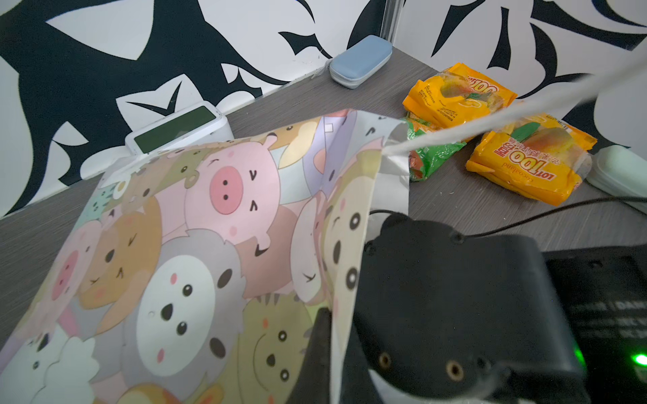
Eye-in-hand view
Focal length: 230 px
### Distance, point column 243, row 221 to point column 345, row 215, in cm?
8.3 cm

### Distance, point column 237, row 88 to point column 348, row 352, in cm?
50.1 cm

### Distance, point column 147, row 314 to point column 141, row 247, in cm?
4.8 cm

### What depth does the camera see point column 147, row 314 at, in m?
0.142 m

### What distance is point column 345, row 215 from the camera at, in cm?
9.3 cm

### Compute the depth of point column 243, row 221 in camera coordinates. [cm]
14.7 cm

